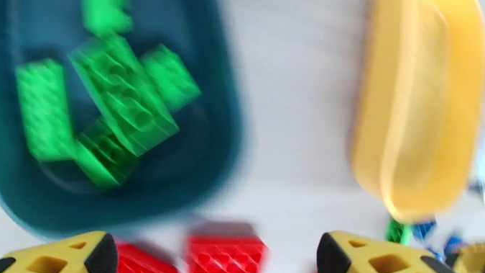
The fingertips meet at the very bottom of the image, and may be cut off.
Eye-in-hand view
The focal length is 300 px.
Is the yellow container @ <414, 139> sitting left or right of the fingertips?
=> Right.
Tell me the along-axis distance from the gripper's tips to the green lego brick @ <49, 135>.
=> 97 millimeters.
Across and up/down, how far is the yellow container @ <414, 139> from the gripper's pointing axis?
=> 227 millimeters right, then 70 millimeters down.
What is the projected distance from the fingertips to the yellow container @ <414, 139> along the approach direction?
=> 166 millimeters.
